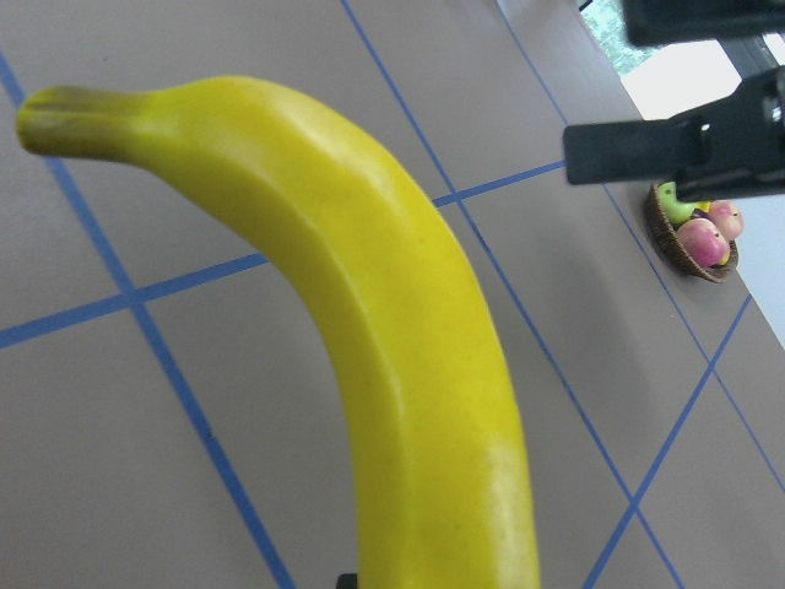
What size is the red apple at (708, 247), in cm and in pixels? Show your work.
Physical size ≈ 8.7 cm
Endpoints: (687, 221), (720, 262)
Apparent size = √((720 - 687)² + (262 - 221)²) = 53 px
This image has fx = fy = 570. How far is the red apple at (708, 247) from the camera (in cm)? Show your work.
Depth = focal length · physical size / apparent size = 570 · 8.7 / 53 = 93.6 cm
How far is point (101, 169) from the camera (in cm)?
39.3
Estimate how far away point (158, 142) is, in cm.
12.8
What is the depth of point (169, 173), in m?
0.13
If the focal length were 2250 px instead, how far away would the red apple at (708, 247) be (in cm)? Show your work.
Depth = focal length · physical size / apparent size = 2250 · 8.7 / 53 = 369.3 cm
